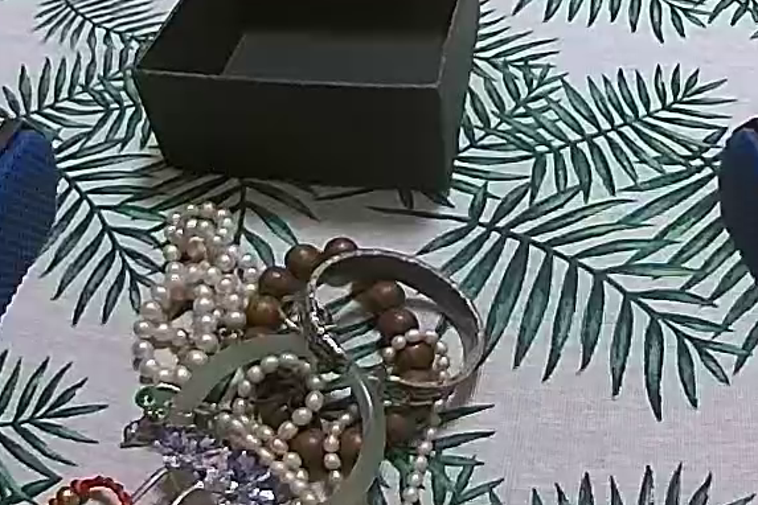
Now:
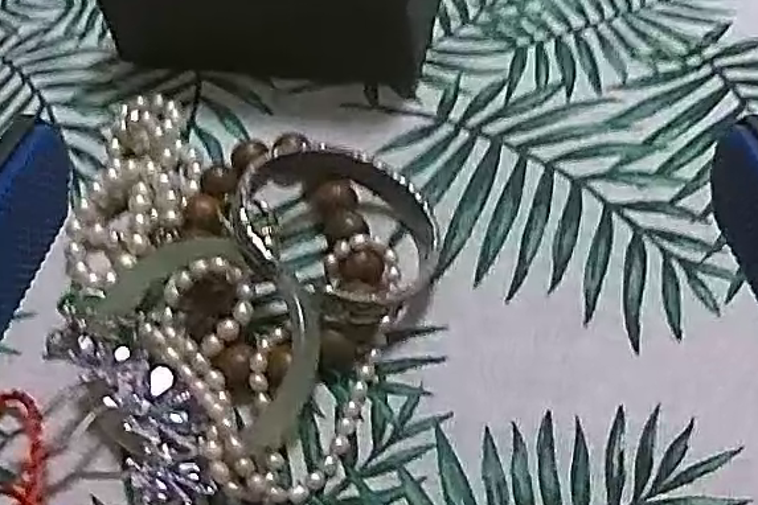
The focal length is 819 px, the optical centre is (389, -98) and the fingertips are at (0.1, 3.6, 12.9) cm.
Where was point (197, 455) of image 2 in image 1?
out of view
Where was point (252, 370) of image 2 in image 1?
[325, 451]
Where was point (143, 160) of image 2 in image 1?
[201, 264]
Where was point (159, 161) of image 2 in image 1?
[218, 266]
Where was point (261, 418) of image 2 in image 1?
[336, 492]
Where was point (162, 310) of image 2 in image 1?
[233, 400]
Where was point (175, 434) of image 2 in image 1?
out of view
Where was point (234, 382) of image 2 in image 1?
[310, 462]
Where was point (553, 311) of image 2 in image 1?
[584, 388]
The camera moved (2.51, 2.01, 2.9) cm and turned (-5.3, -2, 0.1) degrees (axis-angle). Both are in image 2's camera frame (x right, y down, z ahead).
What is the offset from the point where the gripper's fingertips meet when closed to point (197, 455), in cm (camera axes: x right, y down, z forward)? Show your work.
Match in image 1: out of view, so can't triangulate
Depth by eye ≈ 16.2 cm
Right of the camera ≈ -4.7 cm
Down from the camera ≈ 13.5 cm
From the fingertips = (right, down, depth) - fingertips = (-4.7, 13.5, 16.2) - (0.1, 3.6, 12.9) = (-4.8, 9.9, 3.3) cm
Between the fingers? no
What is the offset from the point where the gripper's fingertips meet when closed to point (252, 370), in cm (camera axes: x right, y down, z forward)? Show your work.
Match in image 1: (325, 451)
Lens distortion: too large to triangulate
Depth by eye ≈ 18.9 cm
Right of the camera ≈ -3.7 cm
Down from the camera ≈ 12.4 cm
From the fingertips = (right, down, depth) - fingertips = (-3.7, 12.4, 18.9) - (0.1, 3.6, 12.9) = (-3.8, 8.8, 6.0) cm
Between the fingers? no
